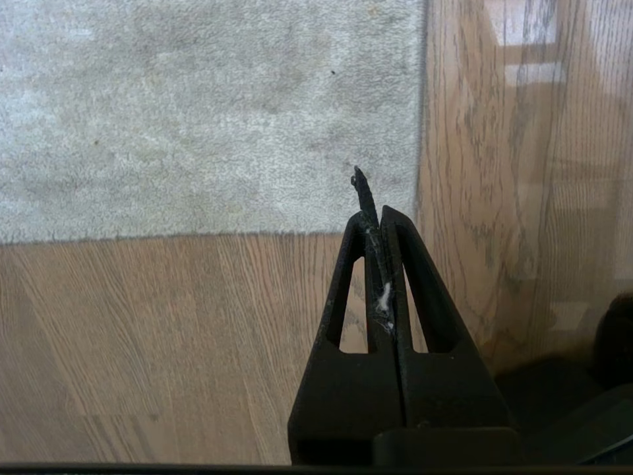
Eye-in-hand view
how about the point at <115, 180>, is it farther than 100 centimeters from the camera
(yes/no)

No

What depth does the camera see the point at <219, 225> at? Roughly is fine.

49 centimeters

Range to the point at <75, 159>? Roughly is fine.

47 centimeters

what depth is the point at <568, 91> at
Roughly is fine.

42 centimeters

